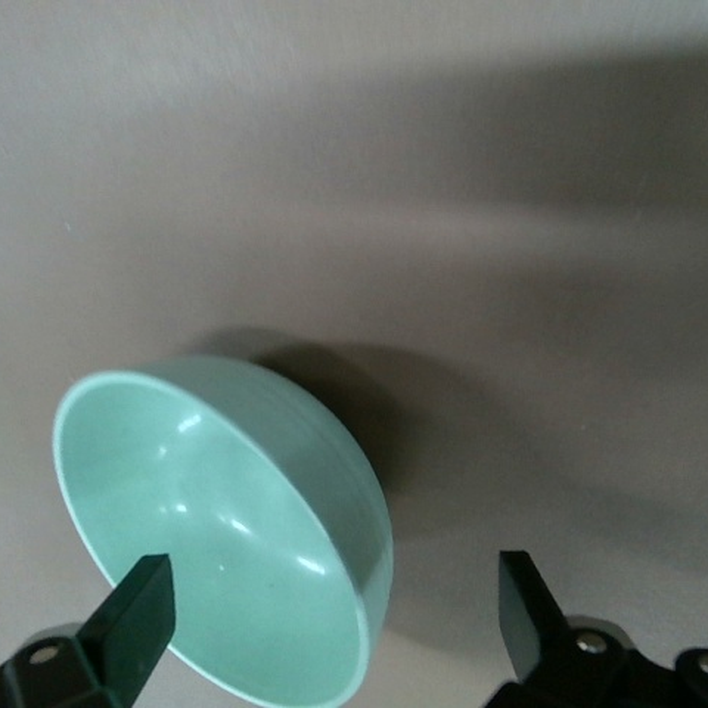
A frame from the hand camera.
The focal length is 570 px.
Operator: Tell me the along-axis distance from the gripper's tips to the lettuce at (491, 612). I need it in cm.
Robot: Not found
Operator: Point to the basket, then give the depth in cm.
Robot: Not visible
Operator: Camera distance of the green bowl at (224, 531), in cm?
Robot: 25.0 centimetres
